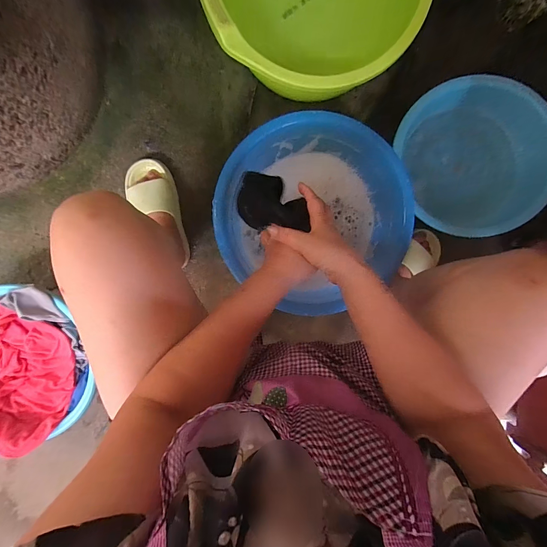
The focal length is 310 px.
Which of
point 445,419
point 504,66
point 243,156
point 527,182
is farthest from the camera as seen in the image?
point 504,66

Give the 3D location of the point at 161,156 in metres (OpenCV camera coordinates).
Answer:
(-0.254, -0.265, 0.717)

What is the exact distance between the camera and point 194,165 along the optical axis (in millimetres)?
731

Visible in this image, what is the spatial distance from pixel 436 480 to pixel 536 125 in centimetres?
80.8

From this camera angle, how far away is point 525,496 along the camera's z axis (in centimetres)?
20.8

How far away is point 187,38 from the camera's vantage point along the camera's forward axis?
698mm

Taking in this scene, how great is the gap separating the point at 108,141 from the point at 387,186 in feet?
2.019

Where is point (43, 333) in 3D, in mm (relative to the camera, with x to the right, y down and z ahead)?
(-474, 124, 642)

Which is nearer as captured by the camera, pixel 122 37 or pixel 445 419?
pixel 445 419

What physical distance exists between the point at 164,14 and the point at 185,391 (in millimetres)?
785

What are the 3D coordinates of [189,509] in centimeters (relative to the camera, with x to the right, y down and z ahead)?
(-4.8, 13.5, 17.4)

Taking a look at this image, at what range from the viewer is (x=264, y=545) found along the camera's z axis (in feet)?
0.527

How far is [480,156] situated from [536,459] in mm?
673

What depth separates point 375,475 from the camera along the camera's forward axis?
0.202 meters

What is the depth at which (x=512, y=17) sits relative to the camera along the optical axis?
0.777 m

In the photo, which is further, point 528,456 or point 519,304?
point 528,456

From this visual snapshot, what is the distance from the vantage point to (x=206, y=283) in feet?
2.537

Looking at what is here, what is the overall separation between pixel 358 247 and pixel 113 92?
64.2 cm

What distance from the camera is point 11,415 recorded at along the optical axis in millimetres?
628

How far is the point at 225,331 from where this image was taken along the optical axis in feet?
1.094

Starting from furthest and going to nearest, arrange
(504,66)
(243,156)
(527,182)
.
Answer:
(504,66) → (527,182) → (243,156)

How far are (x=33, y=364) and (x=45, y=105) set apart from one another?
505 millimetres

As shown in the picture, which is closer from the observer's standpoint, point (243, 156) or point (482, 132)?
point (243, 156)
